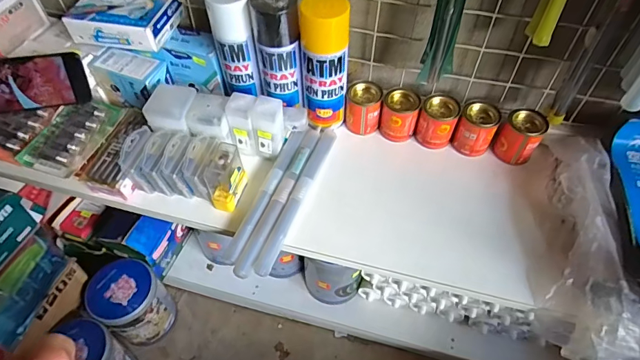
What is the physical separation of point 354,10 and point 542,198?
1.252ft

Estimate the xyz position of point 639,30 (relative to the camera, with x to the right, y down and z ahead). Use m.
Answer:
(0.384, -0.180, 0.485)

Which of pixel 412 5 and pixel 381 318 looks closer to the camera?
pixel 412 5

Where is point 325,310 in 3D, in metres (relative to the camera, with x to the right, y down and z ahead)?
(0.011, 0.267, 0.824)

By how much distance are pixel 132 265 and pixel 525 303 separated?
637 millimetres

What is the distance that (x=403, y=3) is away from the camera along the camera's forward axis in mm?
574

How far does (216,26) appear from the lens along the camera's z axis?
555 mm

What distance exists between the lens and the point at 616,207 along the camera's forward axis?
1.653 feet

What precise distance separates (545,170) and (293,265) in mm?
479

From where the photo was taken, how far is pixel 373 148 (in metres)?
0.650

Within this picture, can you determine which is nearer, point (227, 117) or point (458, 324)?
point (227, 117)

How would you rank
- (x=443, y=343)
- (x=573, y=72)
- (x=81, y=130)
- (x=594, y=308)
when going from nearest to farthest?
(x=594, y=308)
(x=573, y=72)
(x=81, y=130)
(x=443, y=343)

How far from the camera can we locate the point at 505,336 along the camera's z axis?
29.31 inches

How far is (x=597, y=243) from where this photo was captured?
0.476 metres

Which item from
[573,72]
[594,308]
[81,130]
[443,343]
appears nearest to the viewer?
[594,308]

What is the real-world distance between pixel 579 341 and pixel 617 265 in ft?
0.319

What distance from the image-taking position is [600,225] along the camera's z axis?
485 millimetres

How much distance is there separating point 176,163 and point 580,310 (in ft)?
1.754

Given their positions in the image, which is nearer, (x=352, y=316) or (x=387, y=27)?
(x=387, y=27)

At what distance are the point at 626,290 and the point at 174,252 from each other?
749mm

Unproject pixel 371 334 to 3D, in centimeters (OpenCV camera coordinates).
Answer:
(10.2, 30.6, 80.2)

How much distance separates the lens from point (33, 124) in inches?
23.45

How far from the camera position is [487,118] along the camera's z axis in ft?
1.953
